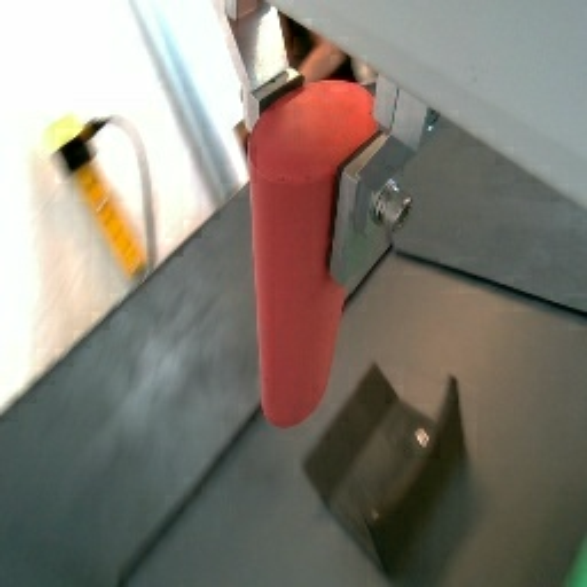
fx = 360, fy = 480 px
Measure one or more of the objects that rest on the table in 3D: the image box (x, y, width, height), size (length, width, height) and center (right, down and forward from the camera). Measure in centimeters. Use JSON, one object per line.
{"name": "dark metal bracket", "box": [305, 367, 160, 206], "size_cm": [11.9, 10.4, 6.8], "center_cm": [8.2, 11.2, 34.3]}

